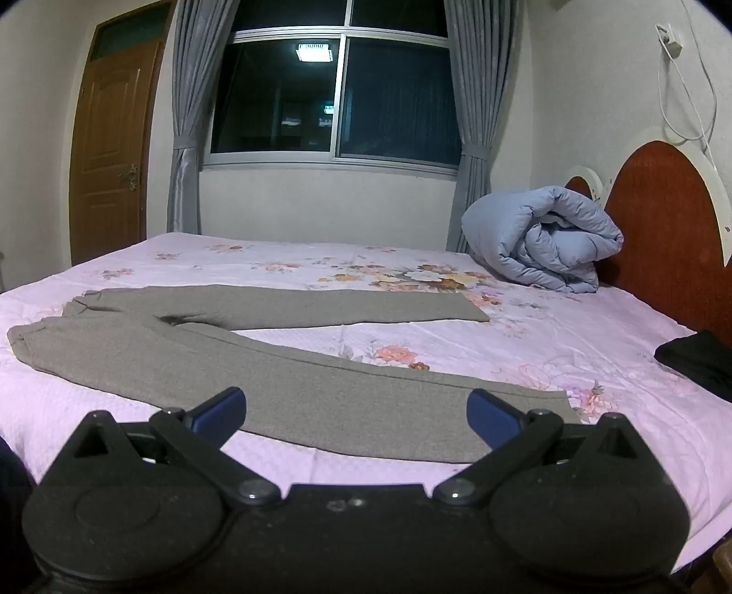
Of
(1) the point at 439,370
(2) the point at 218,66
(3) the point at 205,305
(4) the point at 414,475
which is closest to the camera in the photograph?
(4) the point at 414,475

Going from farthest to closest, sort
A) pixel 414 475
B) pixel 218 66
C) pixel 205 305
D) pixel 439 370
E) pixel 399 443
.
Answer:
pixel 218 66 → pixel 205 305 → pixel 439 370 → pixel 399 443 → pixel 414 475

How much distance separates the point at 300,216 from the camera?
1900 mm

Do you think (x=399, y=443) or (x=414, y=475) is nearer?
(x=414, y=475)

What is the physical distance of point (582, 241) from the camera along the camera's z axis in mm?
905

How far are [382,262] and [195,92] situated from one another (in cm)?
157.7

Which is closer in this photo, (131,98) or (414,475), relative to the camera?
(414,475)

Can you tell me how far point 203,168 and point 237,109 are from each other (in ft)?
1.422

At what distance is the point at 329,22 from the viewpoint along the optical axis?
5.155 feet

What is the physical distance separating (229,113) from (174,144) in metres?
0.408

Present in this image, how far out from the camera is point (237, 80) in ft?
5.557

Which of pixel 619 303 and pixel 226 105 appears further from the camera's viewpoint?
pixel 226 105

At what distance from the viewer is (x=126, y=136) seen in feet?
5.445

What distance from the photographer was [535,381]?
0.424 metres

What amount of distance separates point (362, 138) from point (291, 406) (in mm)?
1884

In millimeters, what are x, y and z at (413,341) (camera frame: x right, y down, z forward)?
(82, 46, 530)

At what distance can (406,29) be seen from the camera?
5.213ft

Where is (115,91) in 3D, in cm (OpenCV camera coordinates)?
(-173.0, -155.9, 154.1)

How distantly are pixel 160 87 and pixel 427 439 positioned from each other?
2.473 meters

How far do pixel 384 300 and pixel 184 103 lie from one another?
180.4 cm

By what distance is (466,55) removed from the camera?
1501 mm

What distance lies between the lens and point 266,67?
1.674 m

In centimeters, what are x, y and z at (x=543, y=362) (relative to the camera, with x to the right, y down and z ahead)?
(28.9, 8.0, 48.1)
